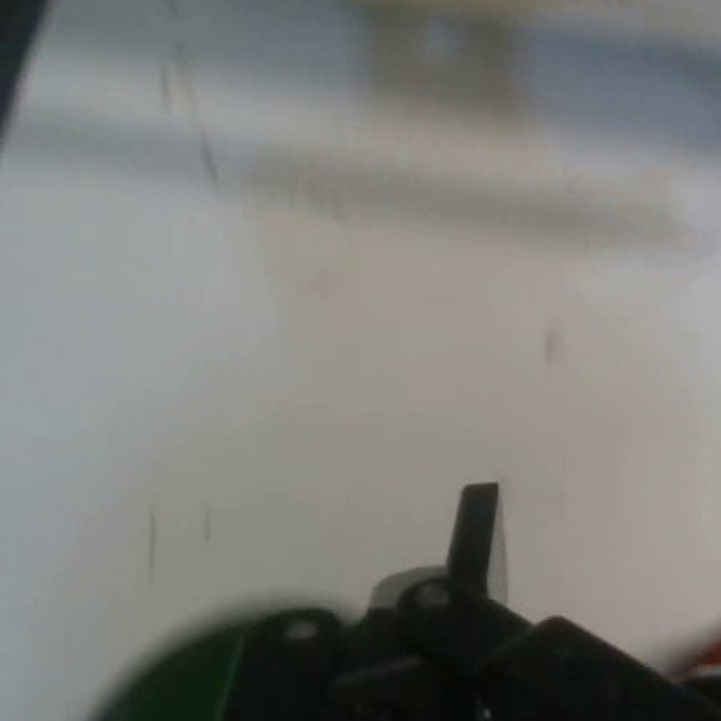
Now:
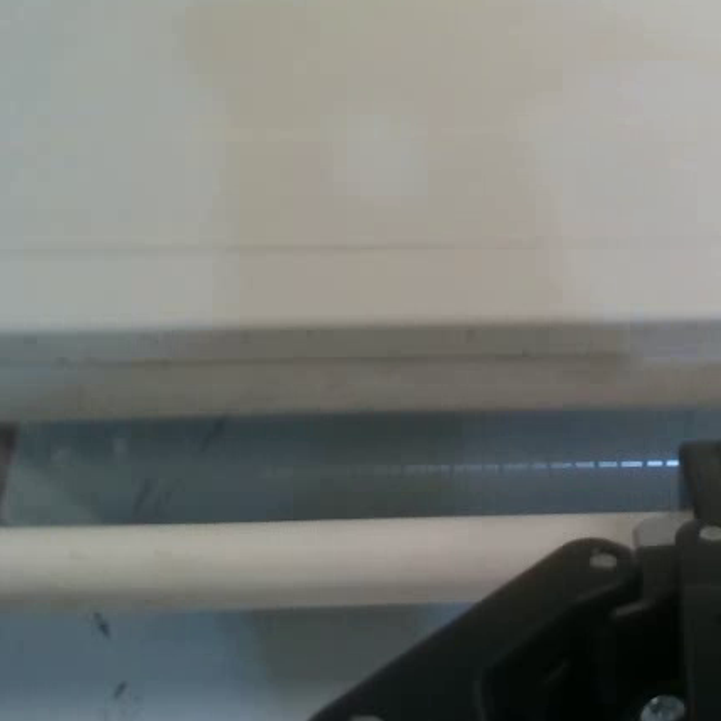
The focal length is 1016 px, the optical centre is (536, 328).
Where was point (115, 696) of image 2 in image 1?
[172, 51]
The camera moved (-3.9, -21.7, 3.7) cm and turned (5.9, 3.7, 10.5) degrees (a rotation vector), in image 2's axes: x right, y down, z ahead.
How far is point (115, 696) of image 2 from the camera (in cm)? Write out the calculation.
Same point in image 1: (172, 51)
Lens distortion: small
Corrected for the turn = (172, 51) rotated by (-5.9, -3.7, -10.5) degrees = (69, 231)
Disparity in y = 231 - 696 = -465 px
Pixels from centre = 231 - 328 = -97 px
Depth = (focal length · move down - pixels from centre · move ahead) / disparity = (1016 · (-21.7) - (-97) · 3.7) / (-465) = (-22047.2 - (-358.9)) / (-465) = -21688.3 / (-465) = 46.6 cm
